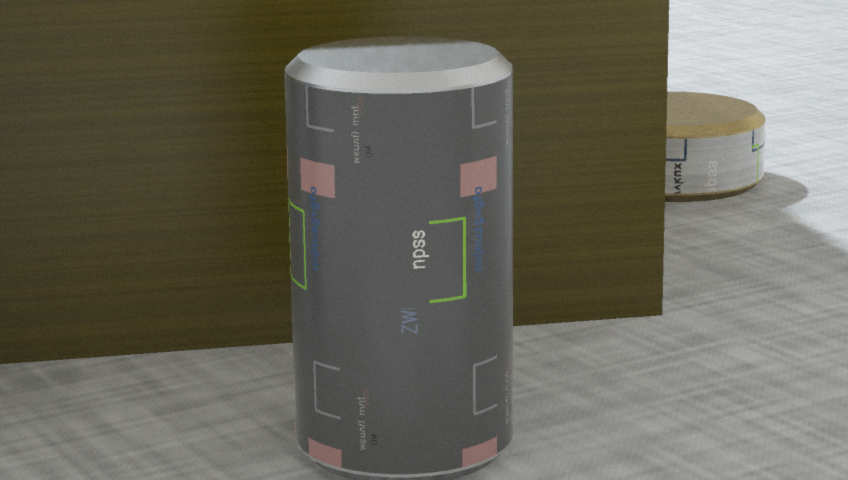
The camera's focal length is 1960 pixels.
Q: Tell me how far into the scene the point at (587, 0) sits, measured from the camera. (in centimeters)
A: approximately 68.4 centimetres
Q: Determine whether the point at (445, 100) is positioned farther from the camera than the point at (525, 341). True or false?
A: false
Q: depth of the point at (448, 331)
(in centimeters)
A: approximately 55.7 centimetres
